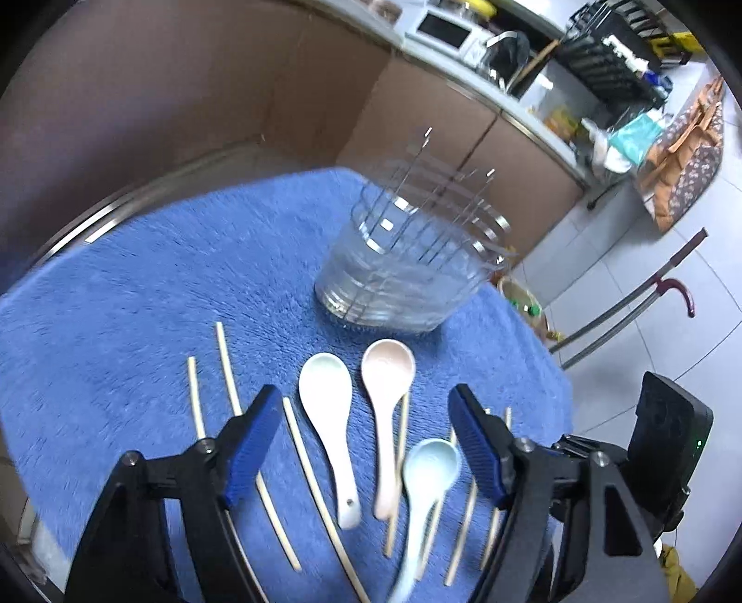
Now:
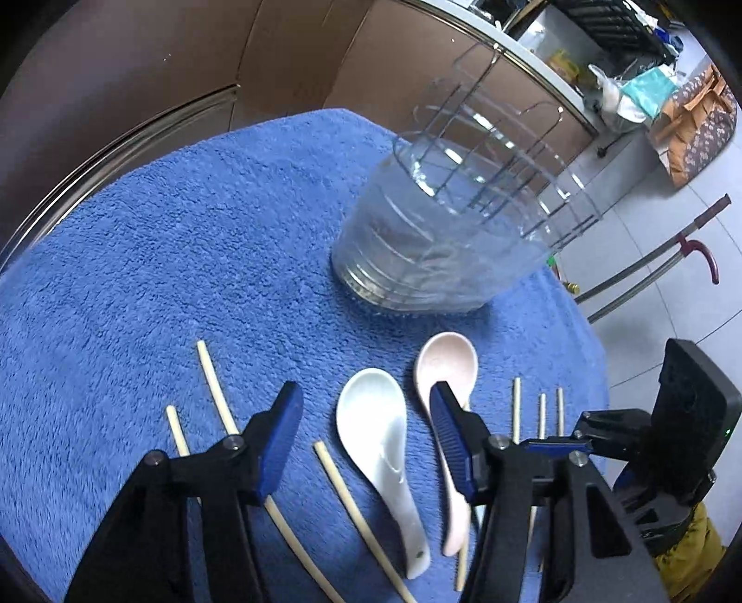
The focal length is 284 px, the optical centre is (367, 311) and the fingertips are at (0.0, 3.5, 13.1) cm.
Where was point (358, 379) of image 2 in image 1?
[317, 358]
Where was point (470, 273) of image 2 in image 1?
[407, 297]
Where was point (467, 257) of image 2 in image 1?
[398, 282]
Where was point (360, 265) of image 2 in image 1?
[331, 288]
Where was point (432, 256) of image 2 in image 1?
[372, 280]
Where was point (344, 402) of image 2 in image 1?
[306, 372]
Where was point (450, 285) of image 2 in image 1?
[393, 305]
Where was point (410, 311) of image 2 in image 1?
[368, 326]
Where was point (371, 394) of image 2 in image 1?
[326, 371]
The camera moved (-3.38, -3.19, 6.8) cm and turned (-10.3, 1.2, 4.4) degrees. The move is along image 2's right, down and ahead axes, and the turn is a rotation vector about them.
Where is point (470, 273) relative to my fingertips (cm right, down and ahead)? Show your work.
Same point in image 1: (407, 297)
Lens distortion: too large to triangulate
Depth by eye ≈ 15.2 cm
Right of the camera ≈ 5.8 cm
Down from the camera ≈ -2.1 cm
Offset = (right, down, depth) − fingertips = (5.8, -2.1, 15.2) − (0.0, 3.5, 13.1) = (5.8, -5.6, 2.1) cm
Would the fingertips close on that exact spot? no
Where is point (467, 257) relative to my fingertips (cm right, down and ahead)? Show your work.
Same point in image 1: (398, 282)
Lens distortion: small
Without the rotation = (398, 282) rotated by (10.3, -1.2, -4.4) degrees = (389, 227)
Shift in x = 389 − 467 = -78 px
Pixels from centre = 389 − 367 = 22 px
Depth = (focal length × move right − pixels from centre × move ahead) / shift = (284 × (-3.38) − 22 × 6.8) / (-78) = (-959.92 − 149.6) / (-78) = -1109.52 / (-78) = 14.2 cm
Right of the camera ≈ 5.3 cm
Down from the camera ≈ -2.9 cm
Offset = (right, down, depth) − fingertips = (5.3, -2.9, 14.2) − (0.0, 3.5, 13.1) = (5.3, -6.4, 1.1) cm
Would the fingertips close on that exact spot? no
